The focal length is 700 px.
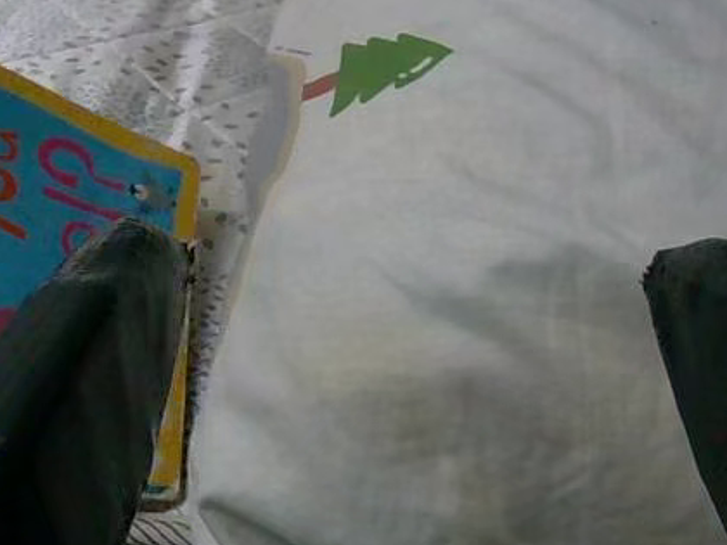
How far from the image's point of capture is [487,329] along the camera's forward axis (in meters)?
0.182

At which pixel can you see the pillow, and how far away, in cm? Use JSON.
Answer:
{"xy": [559, 80], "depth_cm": 21.2}

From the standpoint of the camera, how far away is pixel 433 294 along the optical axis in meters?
0.188

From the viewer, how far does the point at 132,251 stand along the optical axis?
89mm

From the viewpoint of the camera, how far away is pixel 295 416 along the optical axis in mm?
203

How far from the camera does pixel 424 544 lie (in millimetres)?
196

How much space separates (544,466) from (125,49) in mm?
427

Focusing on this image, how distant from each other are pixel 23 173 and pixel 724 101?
0.258 m

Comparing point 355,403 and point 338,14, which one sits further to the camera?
point 338,14

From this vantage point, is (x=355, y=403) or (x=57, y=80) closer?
(x=355, y=403)

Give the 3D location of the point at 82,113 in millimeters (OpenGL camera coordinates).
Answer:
(-131, 74, -326)

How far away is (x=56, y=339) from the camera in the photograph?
2.67 inches

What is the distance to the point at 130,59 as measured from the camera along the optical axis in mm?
480

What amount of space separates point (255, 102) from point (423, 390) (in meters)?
0.326

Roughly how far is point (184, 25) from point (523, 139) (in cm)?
40.5

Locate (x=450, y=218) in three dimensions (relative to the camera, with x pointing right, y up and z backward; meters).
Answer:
(0.024, 0.015, -0.195)

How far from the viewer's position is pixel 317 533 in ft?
0.666

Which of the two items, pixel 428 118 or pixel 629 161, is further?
pixel 428 118
